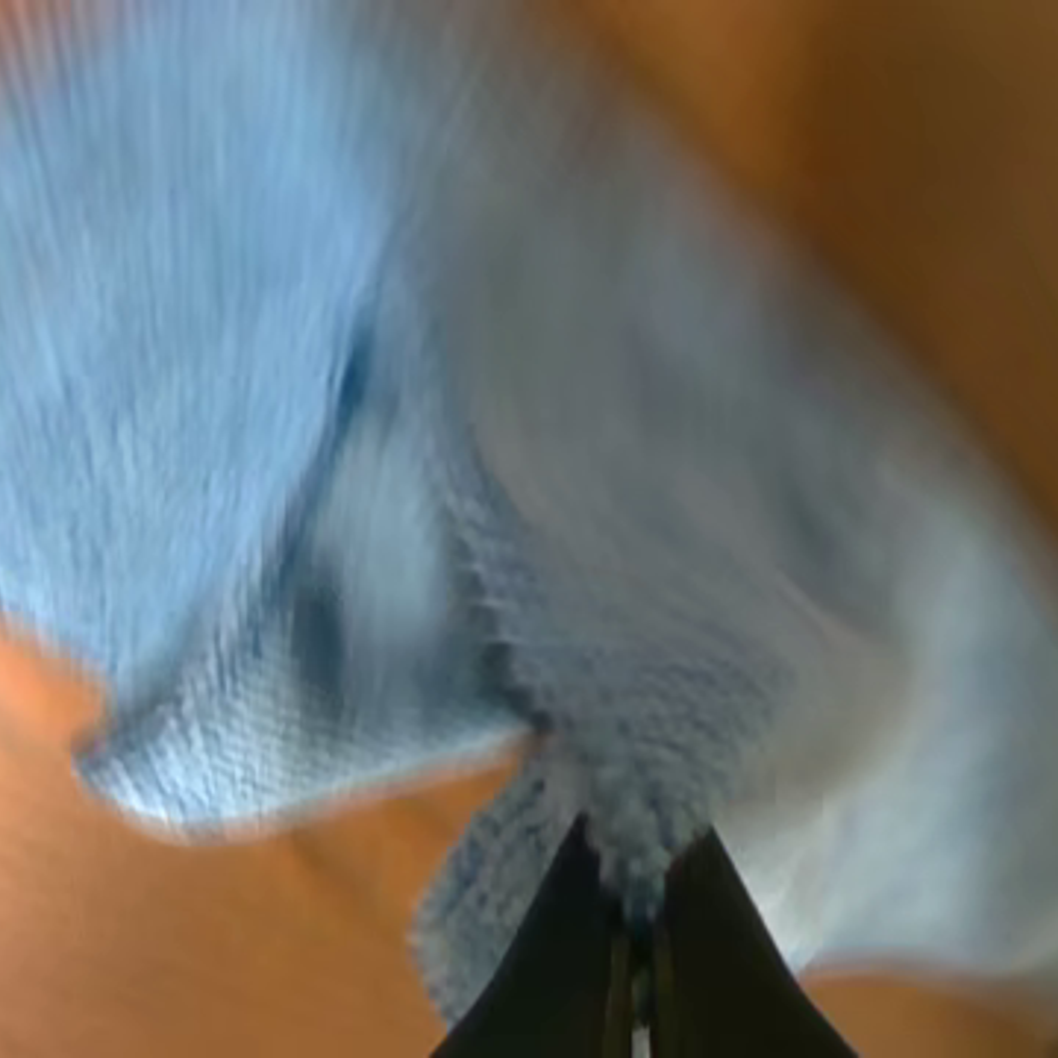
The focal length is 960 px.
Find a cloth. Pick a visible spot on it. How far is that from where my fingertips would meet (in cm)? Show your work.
Where the fingertips would meet: at (624, 875), depth ≈ 9.5 cm
Cloth: at (330, 377), depth ≈ 16.9 cm
Ahead = object depth − fingertip depth = 16.9 − 9.5 = 7.4 cm
Right of the fingertips ≈ -5.2 cm
Down from the fingertips ≈ -6.1 cm
Total distance = √(ahead² + right² + down²) = √(7.4² + (-5.2)² + (-6.1)²) = 10.9 cm
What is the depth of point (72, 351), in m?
0.15
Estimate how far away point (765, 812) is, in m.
0.22
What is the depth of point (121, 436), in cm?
15.9
